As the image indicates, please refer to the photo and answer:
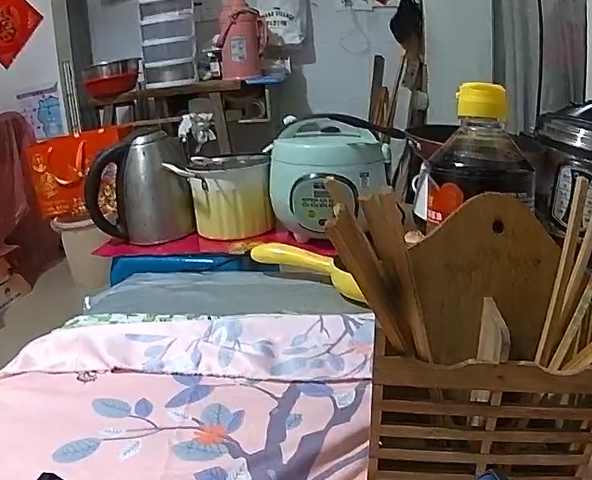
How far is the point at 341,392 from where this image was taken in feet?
1.38

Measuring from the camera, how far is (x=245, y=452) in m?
0.34

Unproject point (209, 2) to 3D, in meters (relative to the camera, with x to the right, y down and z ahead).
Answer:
(-0.389, -1.147, 2.159)

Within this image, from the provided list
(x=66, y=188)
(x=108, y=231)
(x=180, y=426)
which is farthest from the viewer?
(x=66, y=188)

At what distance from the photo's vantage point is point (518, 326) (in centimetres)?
29.4

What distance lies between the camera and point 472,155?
0.995ft

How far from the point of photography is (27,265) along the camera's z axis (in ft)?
6.34

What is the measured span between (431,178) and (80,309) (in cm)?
170.6

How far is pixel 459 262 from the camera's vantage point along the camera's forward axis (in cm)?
29.5

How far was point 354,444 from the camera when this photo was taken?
34.6cm

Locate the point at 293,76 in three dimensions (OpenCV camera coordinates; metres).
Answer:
(-0.004, -0.786, 2.290)

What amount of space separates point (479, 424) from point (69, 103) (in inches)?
90.57

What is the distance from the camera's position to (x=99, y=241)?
1.83 meters

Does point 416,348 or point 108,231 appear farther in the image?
point 108,231

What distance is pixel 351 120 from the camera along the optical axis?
2.831 feet

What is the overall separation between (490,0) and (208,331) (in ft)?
6.72

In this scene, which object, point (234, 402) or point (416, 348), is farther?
point (234, 402)

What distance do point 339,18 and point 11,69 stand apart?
5.061 ft

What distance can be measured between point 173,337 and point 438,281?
321 mm

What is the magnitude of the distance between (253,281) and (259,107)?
144.1cm

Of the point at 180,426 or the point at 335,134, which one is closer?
the point at 180,426

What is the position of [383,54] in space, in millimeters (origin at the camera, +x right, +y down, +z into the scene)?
(410, -885, 2213)

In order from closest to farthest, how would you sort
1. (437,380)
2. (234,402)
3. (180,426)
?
1. (437,380)
2. (180,426)
3. (234,402)
